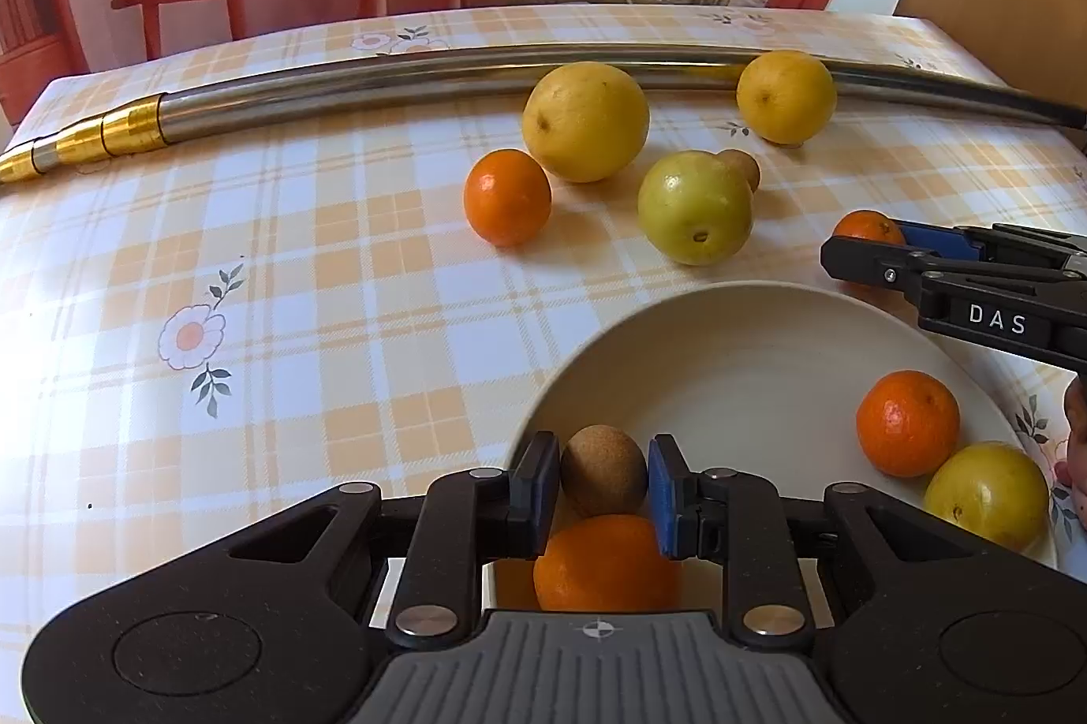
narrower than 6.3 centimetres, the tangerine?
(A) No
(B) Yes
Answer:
B
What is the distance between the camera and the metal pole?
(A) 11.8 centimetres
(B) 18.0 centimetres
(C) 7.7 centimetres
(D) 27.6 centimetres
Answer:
D
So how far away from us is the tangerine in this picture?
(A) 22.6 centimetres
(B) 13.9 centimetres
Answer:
A
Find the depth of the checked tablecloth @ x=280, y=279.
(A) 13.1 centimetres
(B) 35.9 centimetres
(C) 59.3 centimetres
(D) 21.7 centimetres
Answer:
D
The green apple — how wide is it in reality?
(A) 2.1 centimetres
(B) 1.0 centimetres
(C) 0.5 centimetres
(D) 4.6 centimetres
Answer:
D
